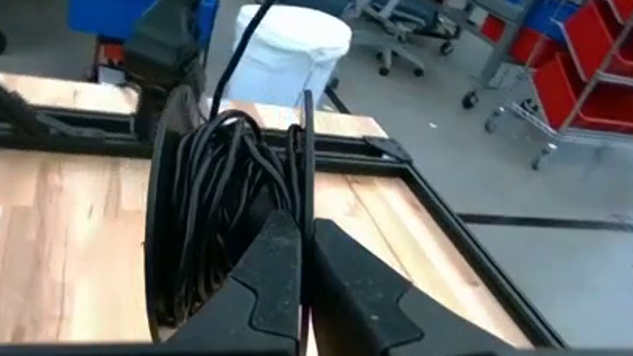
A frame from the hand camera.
Q1. How far off is the spot at pixel (x=10, y=244) from whoever took this picture?
A1. 1.4 feet

Q2. Report the depth value at the spot at pixel (x=538, y=78).
A2. 10.4 feet

Q3. The spot at pixel (x=393, y=74) and the spot at pixel (x=56, y=288): which one is nearer to the camera?
A3. the spot at pixel (x=56, y=288)

Q4. What's the z-distance of the spot at pixel (x=552, y=199) from the camera?
A4. 9.1 feet

Q5. Measure the straight-line distance from the spot at pixel (x=393, y=74) to the spot at pixel (x=577, y=233).
A5. 5.4 feet

Q6. What depth would a depth sensor at the camera report for the spot at pixel (x=577, y=233)?
A6. 8.4 feet

Q7. How far off is the spot at pixel (x=537, y=230) from whoever took this picture?
A7. 8.1 feet

